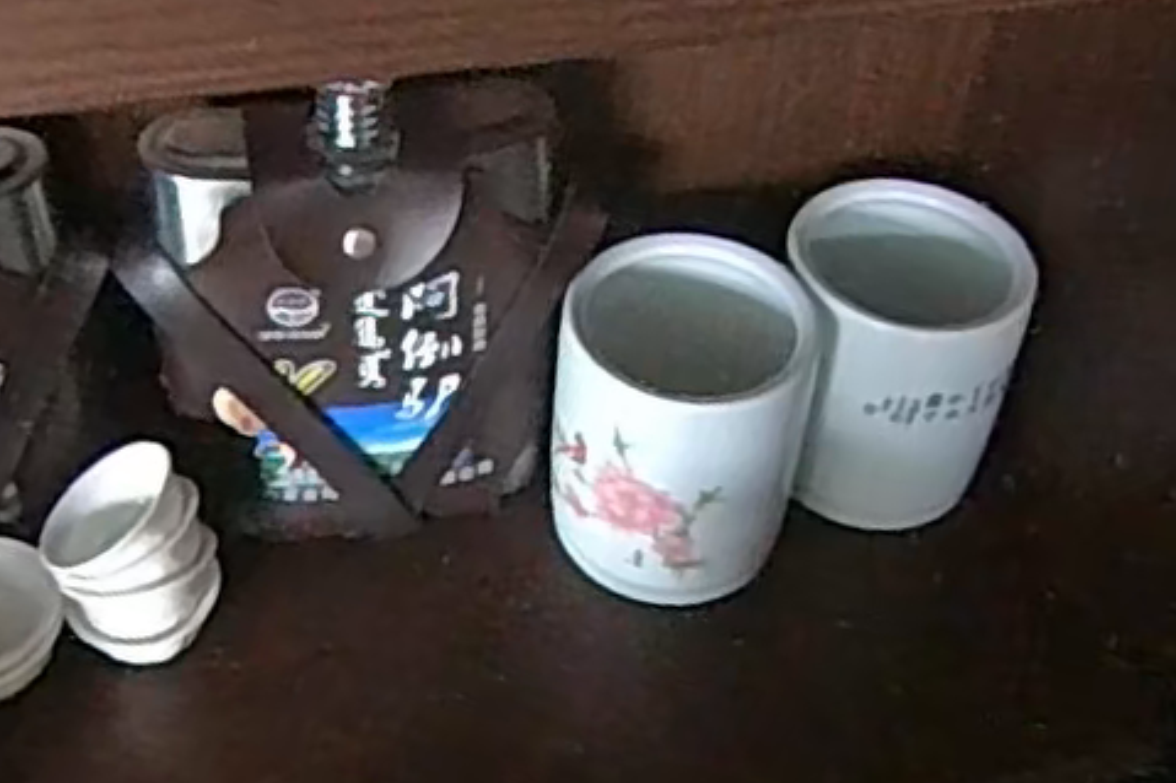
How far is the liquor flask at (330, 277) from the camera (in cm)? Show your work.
Endpoints: (117, 259), (592, 256)
Real size ≈ 17.9 cm
Size in pixels = √((592 − 117)² + (259 − 256)²) = 475 px
Focal length ≈ 1400 px
Distance = focal length × real size ÷ size in pixels = 1400 × 17.9 ÷ 475 = 52.8 cm
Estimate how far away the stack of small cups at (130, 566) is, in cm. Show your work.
Endpoints: (93, 462), (174, 658)
Real size ≈ 7.9 cm
Size in pixels = √((174 − 93)² + (658 − 462)²) = 212 px
Distance = focal length × real size ÷ size in pixels = 1400 × 7.9 ÷ 212 = 52.2 cm
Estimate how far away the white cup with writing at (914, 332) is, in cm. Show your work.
Endpoints: (902, 177), (902, 531)
Real size ≈ 14.8 cm
Size in pixels = 531 − 177 = 354 px
Distance = focal length × real size ÷ size in pixels = 1400 × 14.8 ÷ 354 = 58.5 cm
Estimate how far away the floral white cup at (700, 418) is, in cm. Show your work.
Endpoints: (683, 231), (683, 608)
Real size ≈ 14.9 cm
Size in pixels = 608 − 231 = 377 px
Distance = focal length × real size ÷ size in pixels = 1400 × 14.9 ÷ 377 = 55.3 cm
